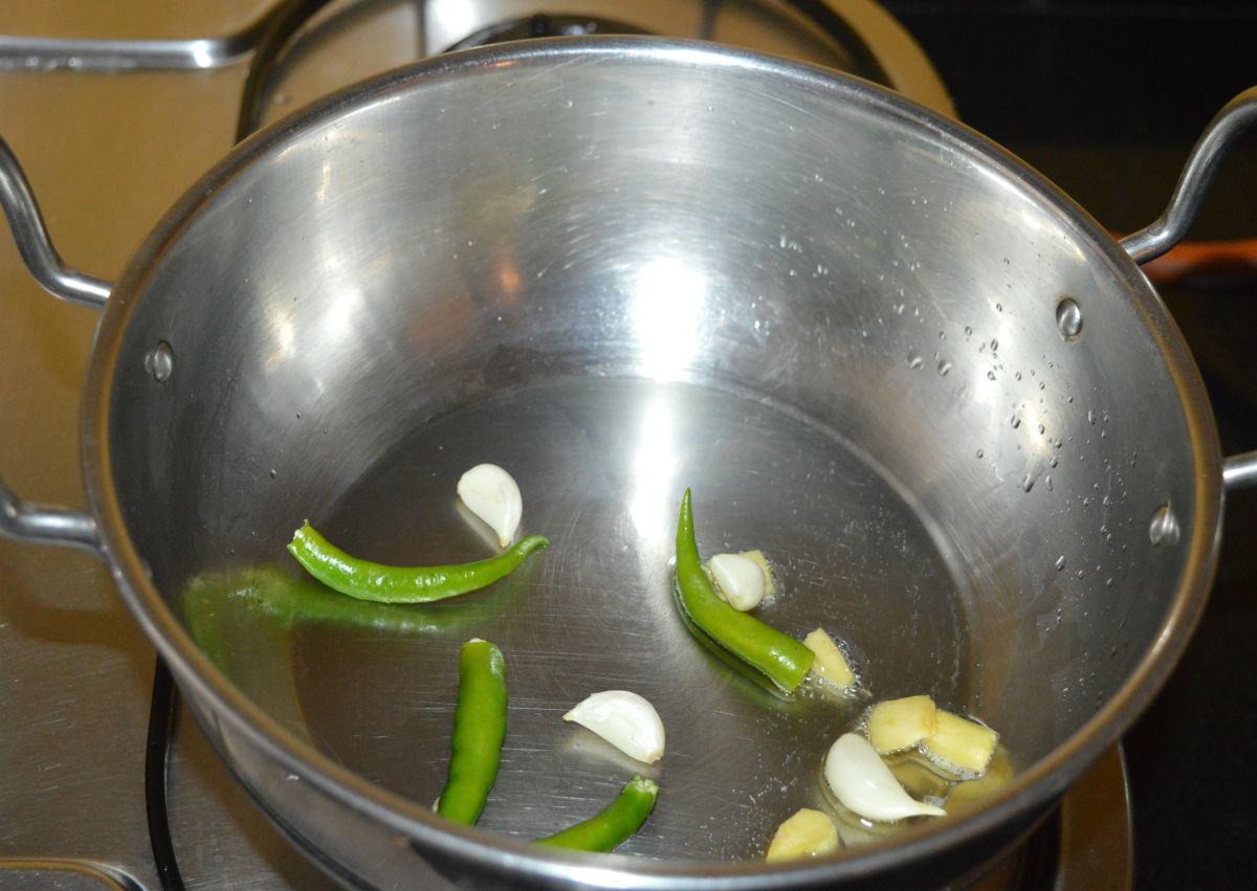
Kindly provide the distance between the green chili pepper at [401, 576] and the garlic clove at [869, 783]. (in m)

~0.125m

how far past the garlic clove at [869, 783] is the surface at [822, 286], depth-wise
(in m)

~0.097m

Please tell me whether the surface at [767, 415] or the surface at [450, 730] is farther from the camera.

the surface at [767, 415]

What's the straight distance from the surface at [184, 236] over to the surface at [822, 286]? (in m)

~0.183m

